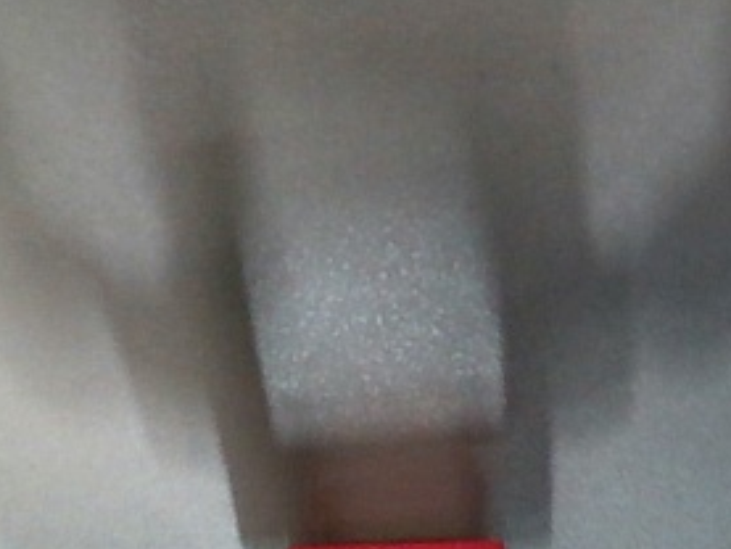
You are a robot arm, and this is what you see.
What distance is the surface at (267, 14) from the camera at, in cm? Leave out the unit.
12.8
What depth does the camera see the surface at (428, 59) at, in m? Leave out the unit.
0.130
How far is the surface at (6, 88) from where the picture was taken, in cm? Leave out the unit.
13.4
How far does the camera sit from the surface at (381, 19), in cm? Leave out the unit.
12.8
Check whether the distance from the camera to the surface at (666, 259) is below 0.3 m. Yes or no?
Yes.
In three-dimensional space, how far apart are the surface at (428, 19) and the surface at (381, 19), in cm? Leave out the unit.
0.6
